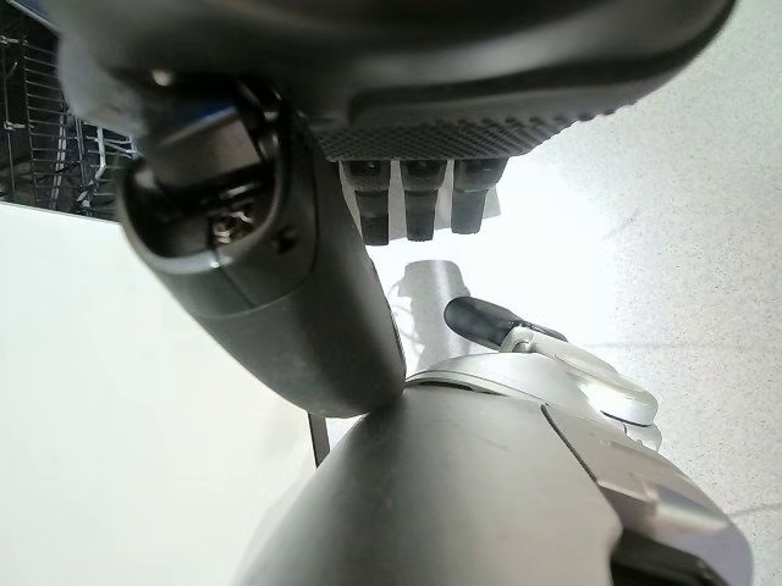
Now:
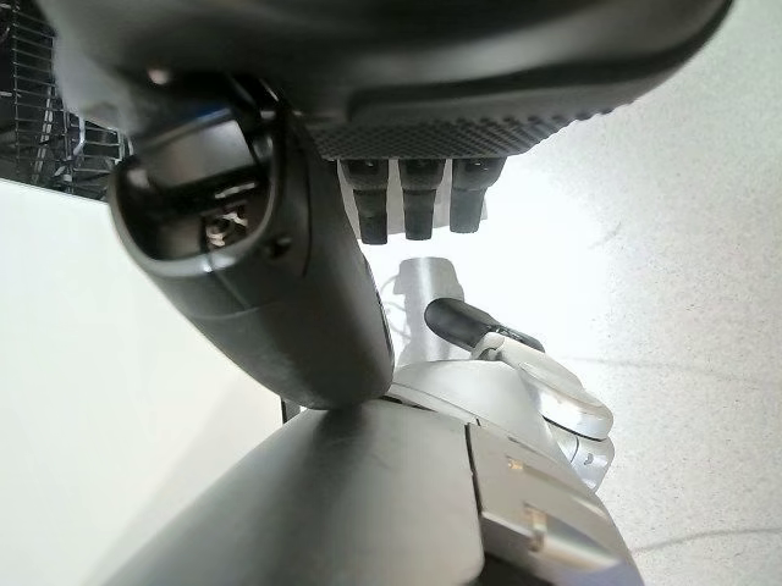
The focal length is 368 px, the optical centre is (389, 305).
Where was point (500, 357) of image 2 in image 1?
[534, 349]
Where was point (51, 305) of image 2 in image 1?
[84, 329]
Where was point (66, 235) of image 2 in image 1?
[93, 259]
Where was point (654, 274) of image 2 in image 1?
[675, 258]
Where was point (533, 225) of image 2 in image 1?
[547, 217]
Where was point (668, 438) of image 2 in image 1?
[702, 424]
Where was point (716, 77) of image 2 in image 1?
[722, 57]
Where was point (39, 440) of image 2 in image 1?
[81, 464]
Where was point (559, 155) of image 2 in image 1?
[568, 146]
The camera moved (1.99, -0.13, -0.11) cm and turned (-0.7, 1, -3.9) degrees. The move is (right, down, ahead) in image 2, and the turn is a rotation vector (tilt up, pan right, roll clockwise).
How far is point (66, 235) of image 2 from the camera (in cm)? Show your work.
Match in image 1: (93, 259)
Lens distortion: small
Corrected for the turn = (93, 259) rotated by (0.7, -1, 3.9) degrees = (86, 233)
Disparity in x = 86 - 66 = 20 px
Pixels from centre = 86 - 389 = -303 px
Depth = (focal length * move right - pixels from centre * move ahead) / disparity = (368 * 1.99 - (-303) * (-0.11)) / 20 = (732.32 - 33.33) / 20 = 698.99 / 20 = 34.9 cm
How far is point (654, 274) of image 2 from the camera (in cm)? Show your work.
Match in image 1: (675, 258)
Lens distortion: small
Corrected for the turn = (675, 258) rotated by (0.7, -1, 3.9) degrees = (668, 273)
Disparity in x = 668 - 654 = 14 px
Pixels from centre = 668 - 389 = 279 px
Depth = (focal length * move right - pixels from centre * move ahead) / disparity = (368 * 1.99 - 279 * (-0.11)) / 14 = (732.32 - (-30.69)) / 14 = 763.01 / 14 = 54.5 cm
